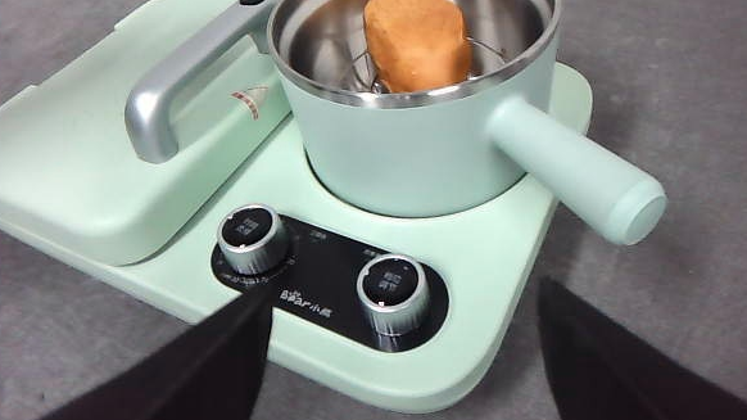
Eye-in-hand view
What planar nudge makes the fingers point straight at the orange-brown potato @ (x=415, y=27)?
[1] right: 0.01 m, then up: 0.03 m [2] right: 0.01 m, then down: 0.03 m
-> 1
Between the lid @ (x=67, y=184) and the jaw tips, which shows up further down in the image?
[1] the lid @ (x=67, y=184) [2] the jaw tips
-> 2
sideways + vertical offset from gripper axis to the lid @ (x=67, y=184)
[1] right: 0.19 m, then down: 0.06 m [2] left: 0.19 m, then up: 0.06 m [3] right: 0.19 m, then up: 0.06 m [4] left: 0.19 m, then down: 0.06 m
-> 4
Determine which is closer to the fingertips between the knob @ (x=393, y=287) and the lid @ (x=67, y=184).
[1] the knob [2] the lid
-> 1
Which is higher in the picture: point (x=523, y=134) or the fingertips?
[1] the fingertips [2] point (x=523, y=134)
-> 2
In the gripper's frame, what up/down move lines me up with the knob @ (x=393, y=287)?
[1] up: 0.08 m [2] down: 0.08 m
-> 2
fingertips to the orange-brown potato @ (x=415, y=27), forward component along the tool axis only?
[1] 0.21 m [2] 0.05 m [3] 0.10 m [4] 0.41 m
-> 1
